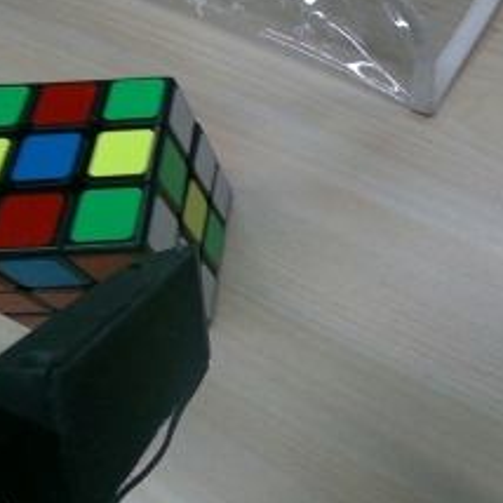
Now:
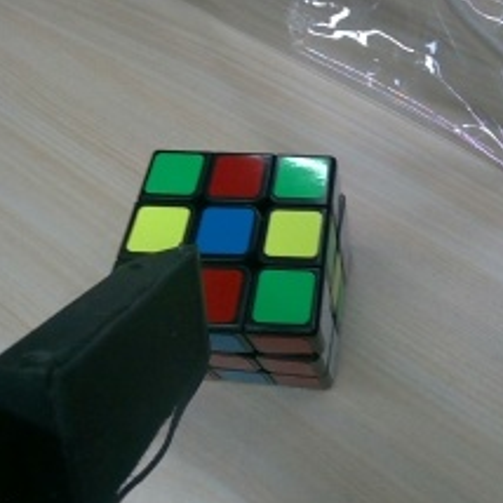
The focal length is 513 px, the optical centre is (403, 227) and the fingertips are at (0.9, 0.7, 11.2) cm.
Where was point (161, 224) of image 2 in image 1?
out of view
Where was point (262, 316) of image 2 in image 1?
[81, 235]
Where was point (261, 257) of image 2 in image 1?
[85, 178]
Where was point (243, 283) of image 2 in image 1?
[64, 205]
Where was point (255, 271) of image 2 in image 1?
[77, 193]
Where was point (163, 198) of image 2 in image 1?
out of view
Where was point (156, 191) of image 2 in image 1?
out of view
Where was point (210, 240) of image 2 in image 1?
[30, 168]
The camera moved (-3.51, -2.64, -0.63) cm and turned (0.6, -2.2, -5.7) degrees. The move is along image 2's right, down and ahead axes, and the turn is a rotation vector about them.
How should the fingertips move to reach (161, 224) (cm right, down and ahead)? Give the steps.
In image 1: out of view, so can't triangulate
Estimated depth ≈ 14.0 cm
Right of the camera = (x − centre x) × depth / focal length = (161 − 403) × 14.0 / 513 = -6.6 cm
Down from the camera = (y − centre y) × depth / focal length = (224 − 227) × 14.0 / 513 = -0.1 cm
From the fingertips = (right, down, depth) − fingertips = (-6.6, -0.1, 14.0) − (0.9, 0.7, 11.2) = (-7.5, -0.8, 2.8) cm
Is that point where the fingertips would close? no
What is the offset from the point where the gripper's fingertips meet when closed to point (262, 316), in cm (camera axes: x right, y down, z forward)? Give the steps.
In image 1: (81, 235)
Lens distortion: small
Corrected for the turn = (81, 235) rotated by (-0.6, 2.2, 5.7) degrees = (108, 210)
Shift in x = 108 − 262 = -154 px
Pixels from centre = 108 − 403 = -295 px
Depth = (focal length × move right − pixels from centre × move ahead) / shift = (513 × (-3.51) − (-295) × (-0.63)) / (-154) = (-1800.63 − 185.85) / (-154) = -1986.48 / (-154) = 12.9 cm
Right of the camera = (x − centre x) × depth / focal length = (262 − 403) × 12.9 / 513 = -3.5 cm
Down from the camera = (y − centre y) × depth / focal length = (316 − 227) × 12.9 / 513 = 2.2 cm
From the fingertips = (right, down, depth) − fingertips = (-3.5, 2.2, 12.9) − (0.9, 0.7, 11.2) = (-4.4, 1.5, 1.7) cm
Is that point where the fingertips would close? no
